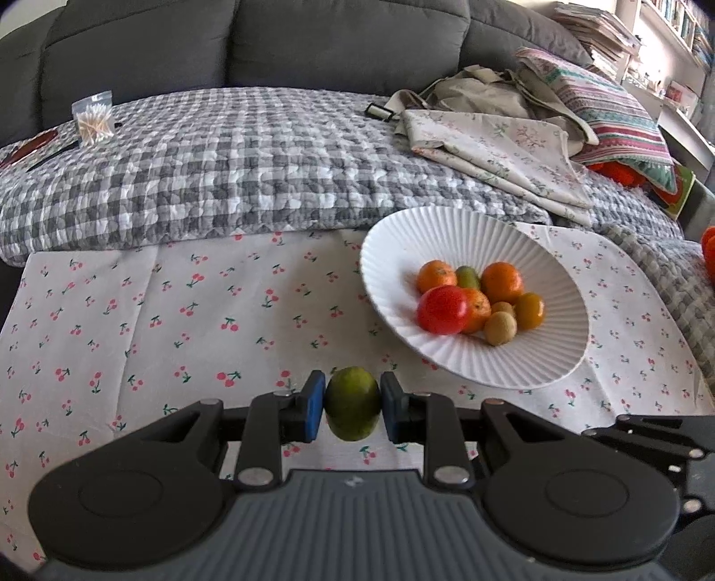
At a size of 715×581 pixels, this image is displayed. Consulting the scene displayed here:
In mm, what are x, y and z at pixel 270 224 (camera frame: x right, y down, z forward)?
(-83, -76, 320)

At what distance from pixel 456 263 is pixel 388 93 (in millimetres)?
576

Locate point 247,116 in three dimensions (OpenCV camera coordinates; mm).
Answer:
(-162, -283, 439)

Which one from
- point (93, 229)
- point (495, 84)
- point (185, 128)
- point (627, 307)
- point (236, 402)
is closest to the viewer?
point (236, 402)

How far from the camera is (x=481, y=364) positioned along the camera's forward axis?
21.9cm

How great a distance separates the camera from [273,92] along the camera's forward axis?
593mm

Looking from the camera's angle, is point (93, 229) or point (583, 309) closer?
point (583, 309)

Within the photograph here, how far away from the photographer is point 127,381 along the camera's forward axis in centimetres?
20.3

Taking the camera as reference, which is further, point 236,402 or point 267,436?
point 236,402

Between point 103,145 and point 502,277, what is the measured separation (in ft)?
1.742

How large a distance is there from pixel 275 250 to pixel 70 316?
0.218 metres

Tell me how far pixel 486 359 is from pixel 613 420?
15.1 centimetres

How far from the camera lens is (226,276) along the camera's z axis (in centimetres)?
28.6

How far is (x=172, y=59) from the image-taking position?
1.784ft

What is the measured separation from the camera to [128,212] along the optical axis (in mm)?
283

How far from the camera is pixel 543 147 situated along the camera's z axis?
1.540 feet

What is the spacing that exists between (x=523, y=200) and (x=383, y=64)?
0.505 metres

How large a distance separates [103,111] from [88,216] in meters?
0.237

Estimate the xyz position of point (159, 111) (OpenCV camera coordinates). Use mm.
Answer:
(-365, -356, 476)

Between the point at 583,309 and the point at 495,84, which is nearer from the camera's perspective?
the point at 583,309

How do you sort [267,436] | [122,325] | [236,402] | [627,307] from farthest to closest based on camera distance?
1. [627,307]
2. [122,325]
3. [236,402]
4. [267,436]

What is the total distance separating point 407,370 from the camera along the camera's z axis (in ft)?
0.788

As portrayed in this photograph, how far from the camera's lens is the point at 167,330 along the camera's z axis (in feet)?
0.787
